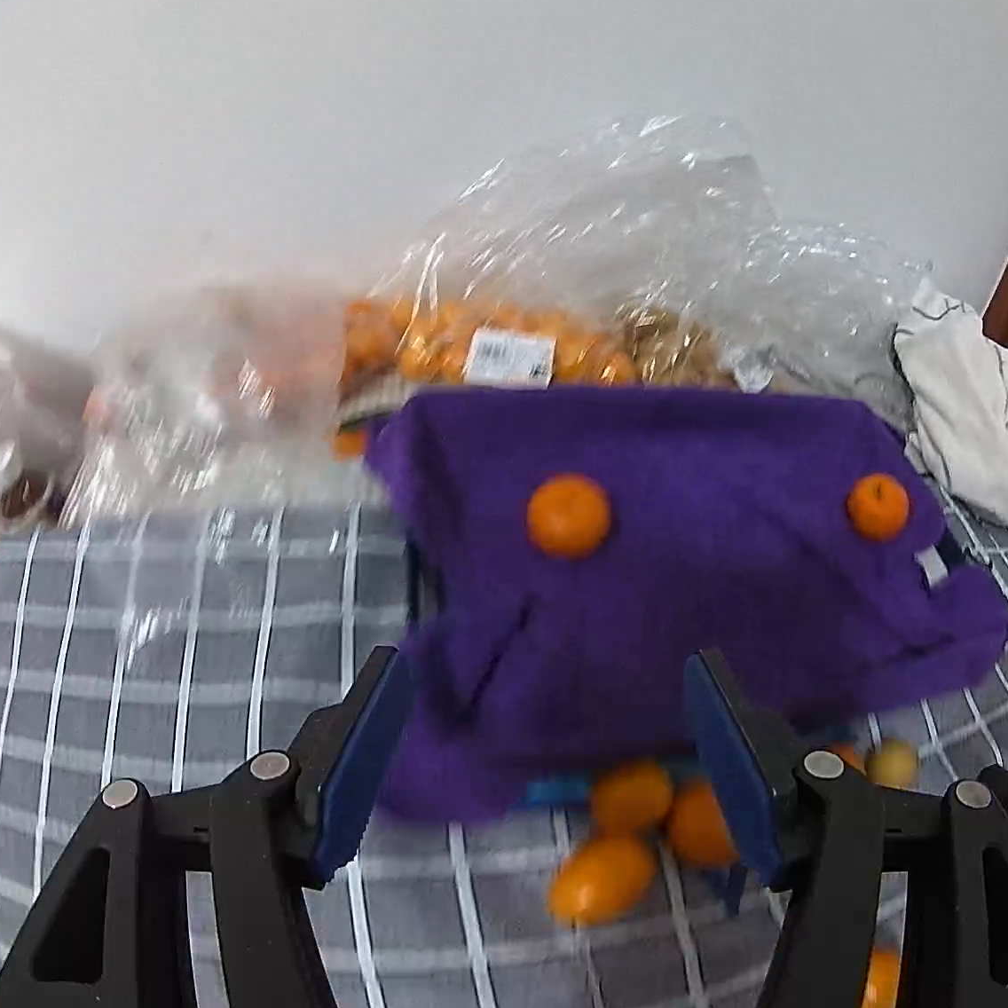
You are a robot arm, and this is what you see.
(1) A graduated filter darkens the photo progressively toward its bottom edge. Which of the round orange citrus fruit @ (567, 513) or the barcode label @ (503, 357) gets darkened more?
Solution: The round orange citrus fruit
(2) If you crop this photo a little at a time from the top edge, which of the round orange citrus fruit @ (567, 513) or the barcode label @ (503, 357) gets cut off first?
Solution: The barcode label
